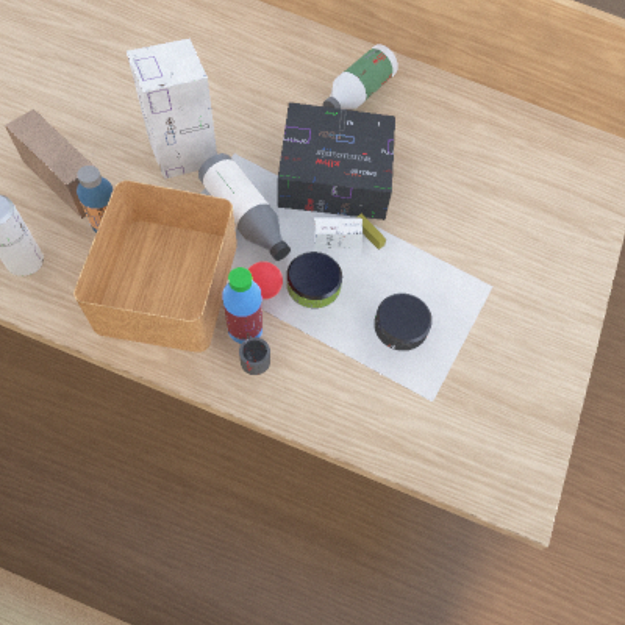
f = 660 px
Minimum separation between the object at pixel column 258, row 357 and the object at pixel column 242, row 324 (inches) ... 0.3 inches
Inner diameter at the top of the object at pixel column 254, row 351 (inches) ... 1.3 inches
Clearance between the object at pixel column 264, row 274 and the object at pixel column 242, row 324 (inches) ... 0.7 inches
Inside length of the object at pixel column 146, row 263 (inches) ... 7.9 inches
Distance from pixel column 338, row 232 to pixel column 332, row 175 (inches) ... 3.5 inches
